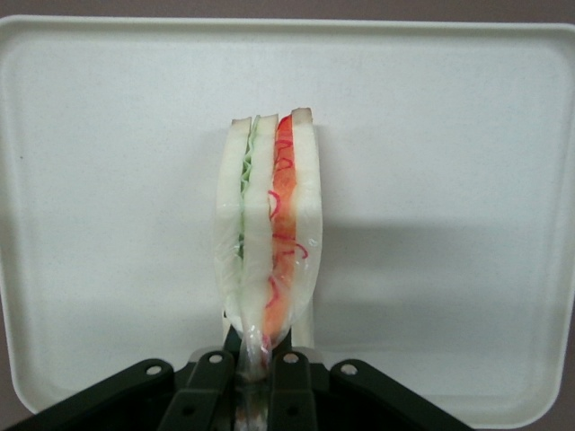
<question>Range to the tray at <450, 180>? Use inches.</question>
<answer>About 8.9 inches</answer>
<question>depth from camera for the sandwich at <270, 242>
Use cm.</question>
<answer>About 14.3 centimetres</answer>
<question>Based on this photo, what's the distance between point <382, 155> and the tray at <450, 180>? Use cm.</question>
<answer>About 4.8 centimetres</answer>
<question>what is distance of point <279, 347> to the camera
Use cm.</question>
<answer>About 12.8 centimetres</answer>
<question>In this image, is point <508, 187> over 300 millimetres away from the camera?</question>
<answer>No</answer>
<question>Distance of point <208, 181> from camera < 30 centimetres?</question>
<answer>Yes</answer>
